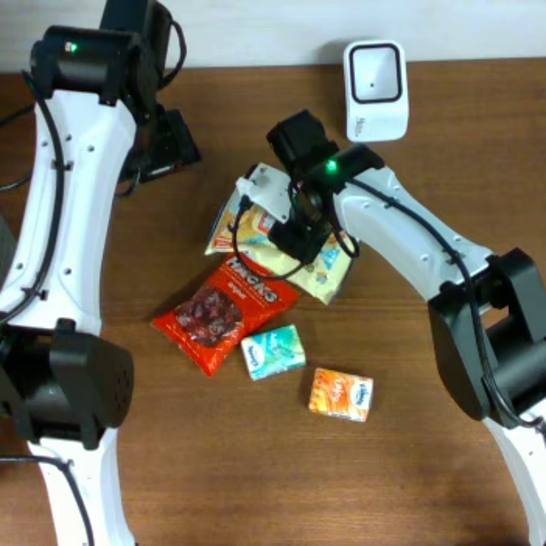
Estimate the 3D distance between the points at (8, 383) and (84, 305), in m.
0.08
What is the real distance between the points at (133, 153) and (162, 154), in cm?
5.6
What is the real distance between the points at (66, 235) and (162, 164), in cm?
23.1
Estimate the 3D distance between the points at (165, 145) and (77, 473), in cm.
33.1
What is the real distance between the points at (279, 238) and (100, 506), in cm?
38.2
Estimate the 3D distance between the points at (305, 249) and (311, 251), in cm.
0.8
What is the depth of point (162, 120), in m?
0.73
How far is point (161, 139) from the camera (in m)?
0.72
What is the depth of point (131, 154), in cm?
66.8
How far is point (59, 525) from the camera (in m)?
0.62
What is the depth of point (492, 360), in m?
0.57
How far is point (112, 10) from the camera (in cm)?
61.4
